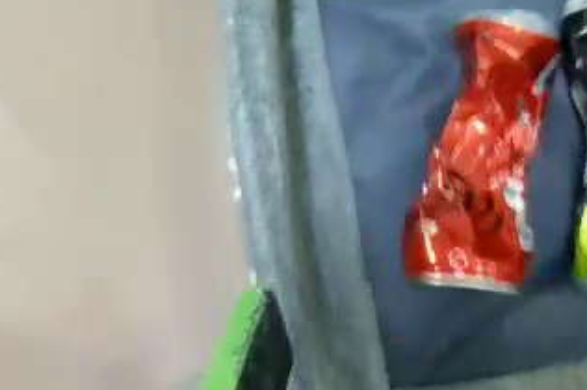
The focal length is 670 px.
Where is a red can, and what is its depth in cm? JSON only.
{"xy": [467, 233], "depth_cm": 27.5}
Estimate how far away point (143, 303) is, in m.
0.339
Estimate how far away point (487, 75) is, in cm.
28.6
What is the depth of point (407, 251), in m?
0.281
